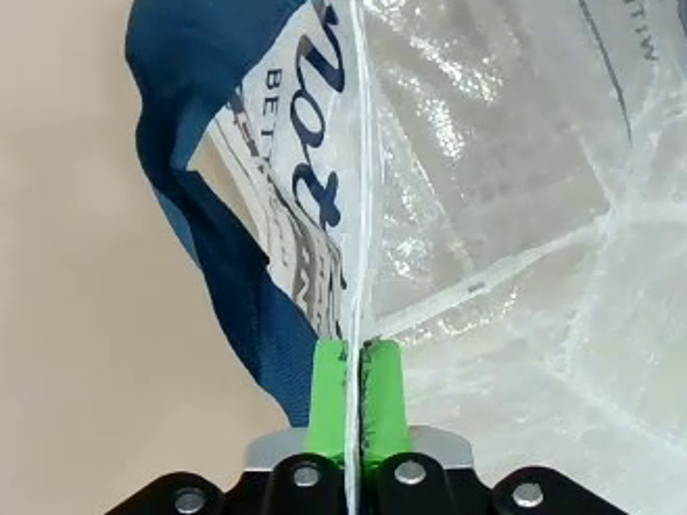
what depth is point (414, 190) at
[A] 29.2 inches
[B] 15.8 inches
B
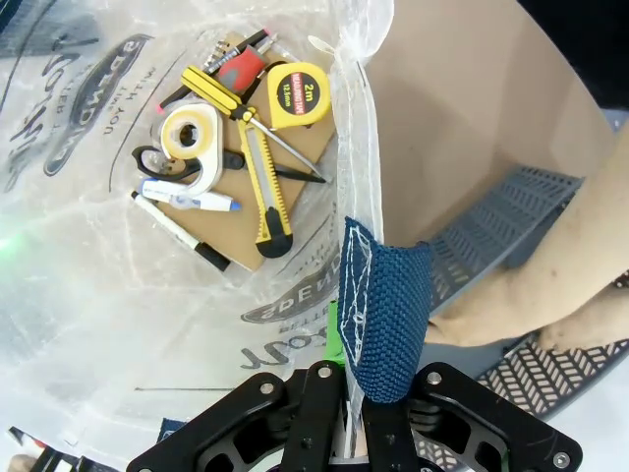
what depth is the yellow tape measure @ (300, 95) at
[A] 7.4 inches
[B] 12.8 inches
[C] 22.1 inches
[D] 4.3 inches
B
